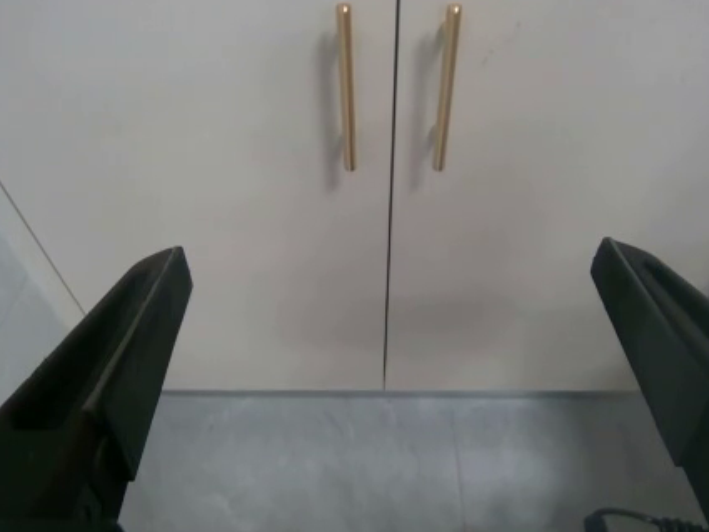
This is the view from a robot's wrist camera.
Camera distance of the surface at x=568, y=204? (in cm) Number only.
55.6
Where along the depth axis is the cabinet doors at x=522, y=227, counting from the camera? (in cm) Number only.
57.8
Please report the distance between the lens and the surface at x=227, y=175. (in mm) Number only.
518
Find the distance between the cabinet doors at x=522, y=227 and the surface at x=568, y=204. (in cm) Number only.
5.0
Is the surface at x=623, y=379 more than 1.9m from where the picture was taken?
No.
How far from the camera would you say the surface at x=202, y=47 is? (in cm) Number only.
42.4
